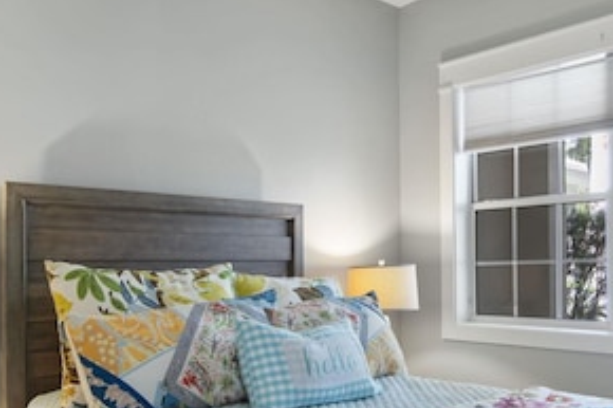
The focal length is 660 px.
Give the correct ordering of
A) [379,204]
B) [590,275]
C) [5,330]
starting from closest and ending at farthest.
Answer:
[5,330], [590,275], [379,204]

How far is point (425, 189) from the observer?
13.3ft

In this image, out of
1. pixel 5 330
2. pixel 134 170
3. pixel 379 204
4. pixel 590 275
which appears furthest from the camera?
pixel 379 204

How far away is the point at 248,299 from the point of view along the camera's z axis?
8.31 ft

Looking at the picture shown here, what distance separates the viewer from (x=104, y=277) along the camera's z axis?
2350 millimetres

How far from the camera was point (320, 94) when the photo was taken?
3.76 metres

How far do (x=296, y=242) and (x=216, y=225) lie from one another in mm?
528

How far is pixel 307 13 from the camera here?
3.73 metres

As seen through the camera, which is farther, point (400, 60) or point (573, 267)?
point (400, 60)

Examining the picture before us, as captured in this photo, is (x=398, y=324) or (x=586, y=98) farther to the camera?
(x=398, y=324)

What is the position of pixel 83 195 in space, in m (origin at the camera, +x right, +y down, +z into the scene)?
(-0.89, -0.03, 2.61)

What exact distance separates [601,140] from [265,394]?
7.56 ft

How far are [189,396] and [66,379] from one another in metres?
0.46

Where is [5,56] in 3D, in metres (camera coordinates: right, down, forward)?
(-1.15, -0.56, 2.53)

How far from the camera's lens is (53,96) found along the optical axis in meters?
2.66

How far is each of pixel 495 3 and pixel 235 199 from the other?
1.83 m

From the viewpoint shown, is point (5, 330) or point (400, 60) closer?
point (5, 330)

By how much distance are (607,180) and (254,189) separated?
5.78 feet

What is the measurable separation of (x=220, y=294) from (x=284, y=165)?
1.13 metres

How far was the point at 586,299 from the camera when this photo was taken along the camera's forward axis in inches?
135

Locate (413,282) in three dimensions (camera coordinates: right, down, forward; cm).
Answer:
(57, 43, 361)

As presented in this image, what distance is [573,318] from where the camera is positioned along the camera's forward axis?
3472mm

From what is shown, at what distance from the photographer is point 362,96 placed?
13.2 ft
